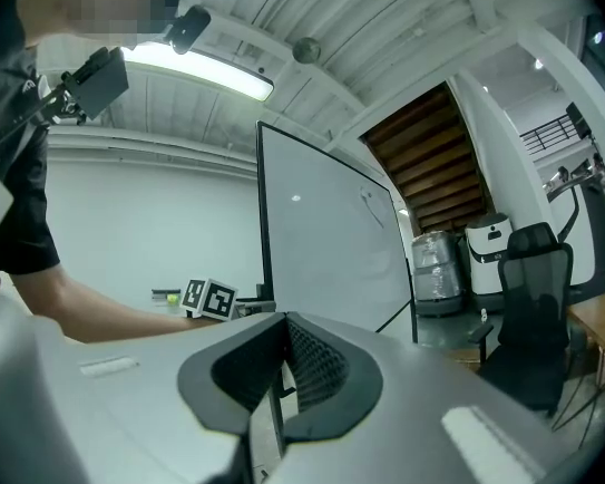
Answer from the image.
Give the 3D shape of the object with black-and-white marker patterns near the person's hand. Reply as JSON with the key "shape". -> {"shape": "cube"}
What's the depth to the white panel located at (330, 238)? Measure in feet. -> approx. 2.0 feet
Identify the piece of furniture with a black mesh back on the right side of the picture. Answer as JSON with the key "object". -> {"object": "office chair"}
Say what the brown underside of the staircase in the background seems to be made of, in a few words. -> Wood
